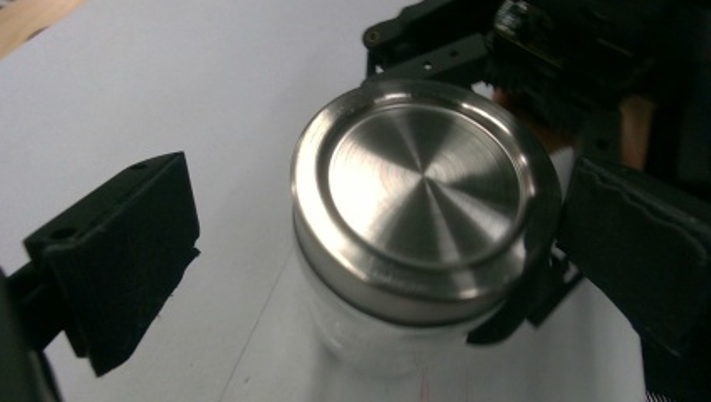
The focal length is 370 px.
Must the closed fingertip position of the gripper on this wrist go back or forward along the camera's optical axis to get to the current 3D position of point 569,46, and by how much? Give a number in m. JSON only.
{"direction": "forward", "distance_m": 0.021}

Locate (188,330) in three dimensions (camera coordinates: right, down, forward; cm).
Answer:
(-8.9, 6.9, 19.3)

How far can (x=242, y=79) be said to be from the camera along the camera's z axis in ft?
0.98

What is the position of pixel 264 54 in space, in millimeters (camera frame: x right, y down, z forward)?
(-80, -129, 318)

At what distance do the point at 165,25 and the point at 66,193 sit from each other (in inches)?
7.35

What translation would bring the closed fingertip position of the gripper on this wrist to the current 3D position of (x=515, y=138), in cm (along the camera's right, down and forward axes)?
(4.3, -1.4, 0.2)

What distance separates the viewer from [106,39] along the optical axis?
0.32 meters

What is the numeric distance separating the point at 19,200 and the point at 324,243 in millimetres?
248

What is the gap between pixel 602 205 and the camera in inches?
2.95

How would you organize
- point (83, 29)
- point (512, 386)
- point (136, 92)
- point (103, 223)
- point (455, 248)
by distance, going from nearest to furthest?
point (103, 223) → point (455, 248) → point (512, 386) → point (136, 92) → point (83, 29)

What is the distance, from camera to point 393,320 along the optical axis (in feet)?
0.31

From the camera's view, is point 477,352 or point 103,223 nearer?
point 103,223

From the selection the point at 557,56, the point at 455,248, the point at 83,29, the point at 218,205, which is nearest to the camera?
the point at 455,248

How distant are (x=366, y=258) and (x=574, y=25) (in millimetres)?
112

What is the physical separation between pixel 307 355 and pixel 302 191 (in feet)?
0.40

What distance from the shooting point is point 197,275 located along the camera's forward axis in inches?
8.24

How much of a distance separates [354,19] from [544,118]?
10.46 inches

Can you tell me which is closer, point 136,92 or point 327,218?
point 327,218

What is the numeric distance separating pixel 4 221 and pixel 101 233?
235 mm

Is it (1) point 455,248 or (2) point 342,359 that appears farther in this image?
(2) point 342,359

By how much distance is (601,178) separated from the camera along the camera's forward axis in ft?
0.25

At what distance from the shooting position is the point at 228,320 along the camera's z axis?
0.644ft

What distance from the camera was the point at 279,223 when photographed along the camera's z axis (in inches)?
9.05

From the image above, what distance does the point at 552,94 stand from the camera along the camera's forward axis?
0.14m

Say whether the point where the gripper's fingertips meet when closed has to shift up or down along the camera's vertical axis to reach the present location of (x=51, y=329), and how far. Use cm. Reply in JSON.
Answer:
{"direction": "down", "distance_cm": 2.5}

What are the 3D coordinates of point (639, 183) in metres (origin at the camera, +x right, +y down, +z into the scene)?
(0.056, -0.004, 0.071)

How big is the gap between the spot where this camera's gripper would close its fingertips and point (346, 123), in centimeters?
2.1
